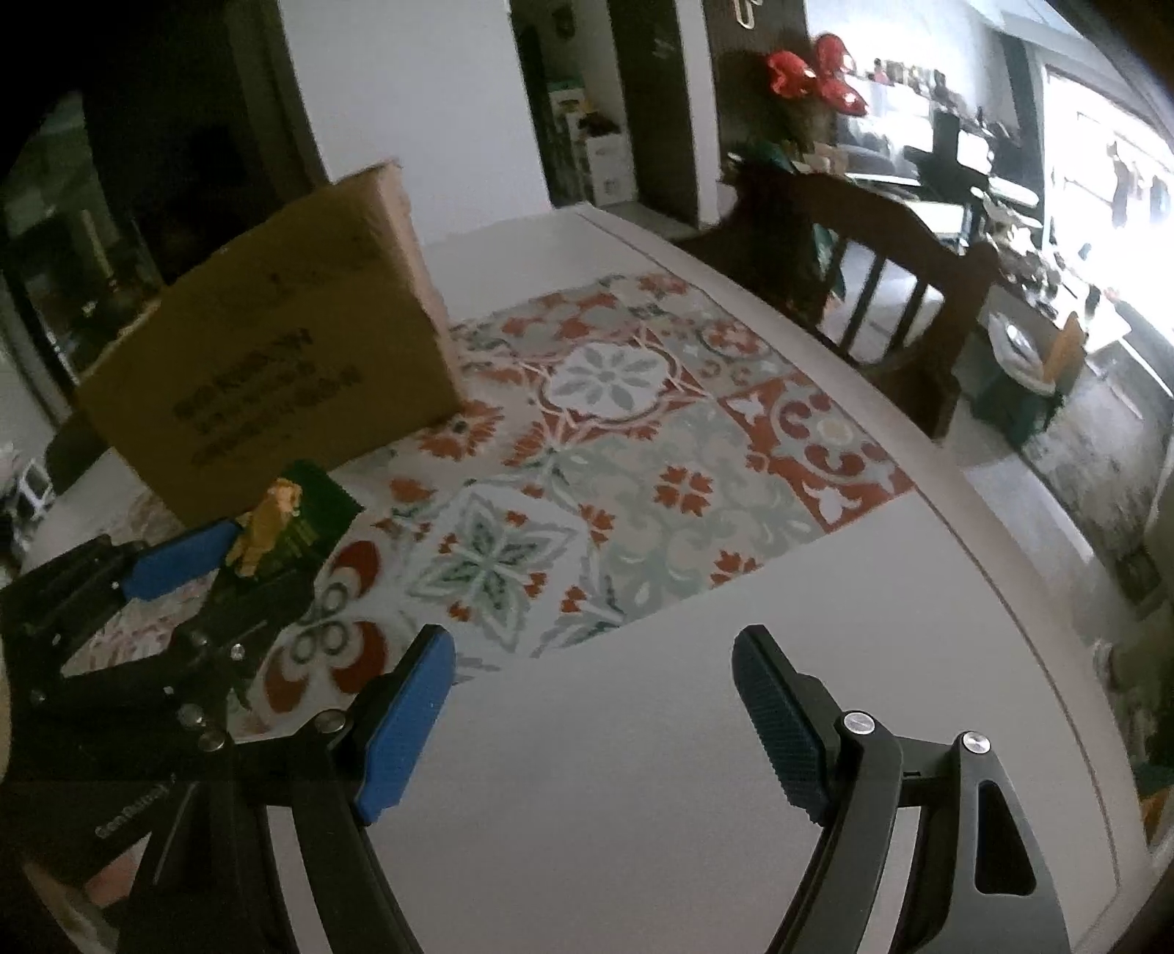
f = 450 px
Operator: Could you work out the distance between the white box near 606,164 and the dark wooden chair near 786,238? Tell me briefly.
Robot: Straight line: 308.4 centimetres.
